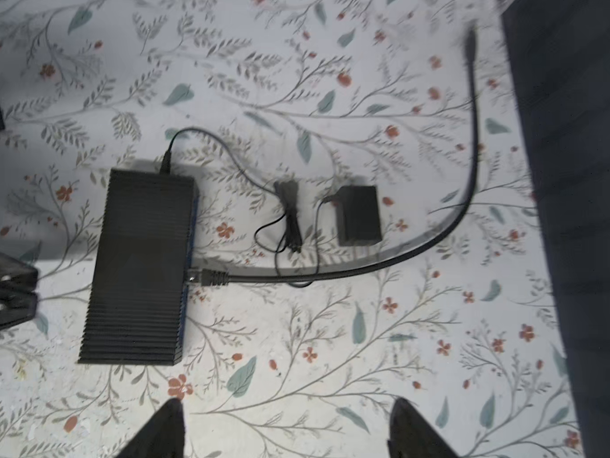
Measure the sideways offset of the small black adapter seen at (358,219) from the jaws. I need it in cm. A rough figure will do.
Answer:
Right by 7 cm
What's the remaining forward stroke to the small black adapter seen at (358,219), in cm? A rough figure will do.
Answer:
About 19 cm
